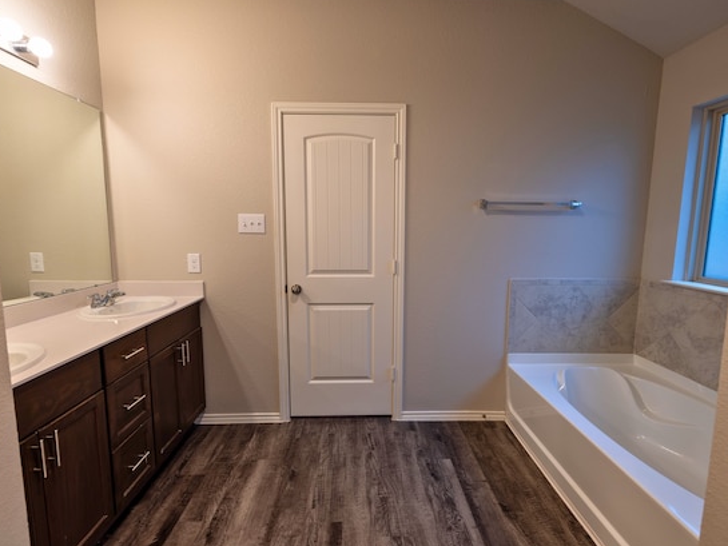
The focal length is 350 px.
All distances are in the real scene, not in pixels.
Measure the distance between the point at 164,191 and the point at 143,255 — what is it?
16.5 inches

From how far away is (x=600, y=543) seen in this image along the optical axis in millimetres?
1442

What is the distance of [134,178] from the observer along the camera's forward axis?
2.09 metres

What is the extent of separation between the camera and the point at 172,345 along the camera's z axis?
1910mm

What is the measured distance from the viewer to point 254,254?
218cm

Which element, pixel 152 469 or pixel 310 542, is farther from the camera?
pixel 152 469

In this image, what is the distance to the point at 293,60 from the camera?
6.68 ft

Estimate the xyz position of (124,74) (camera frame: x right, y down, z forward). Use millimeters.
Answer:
(-1394, -1160, 2015)

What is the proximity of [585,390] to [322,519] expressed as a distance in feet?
5.65

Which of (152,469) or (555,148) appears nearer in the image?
(152,469)

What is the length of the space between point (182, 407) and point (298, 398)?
0.69 meters

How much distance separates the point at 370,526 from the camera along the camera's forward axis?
5.01 ft

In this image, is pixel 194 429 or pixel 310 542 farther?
pixel 194 429

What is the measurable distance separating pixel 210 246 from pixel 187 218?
214 mm

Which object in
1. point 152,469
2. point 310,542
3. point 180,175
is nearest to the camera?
point 310,542

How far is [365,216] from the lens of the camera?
2173 mm

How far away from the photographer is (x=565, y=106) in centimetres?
210

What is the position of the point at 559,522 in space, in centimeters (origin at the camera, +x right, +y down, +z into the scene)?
(87, 111, 155)

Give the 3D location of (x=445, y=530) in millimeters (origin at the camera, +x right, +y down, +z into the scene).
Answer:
(350, 1111, 1508)

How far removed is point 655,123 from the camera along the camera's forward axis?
2.14m

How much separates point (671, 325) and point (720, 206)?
0.72 m

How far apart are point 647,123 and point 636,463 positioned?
1.96 meters

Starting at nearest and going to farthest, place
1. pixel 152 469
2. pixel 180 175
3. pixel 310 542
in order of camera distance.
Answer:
1. pixel 310 542
2. pixel 152 469
3. pixel 180 175
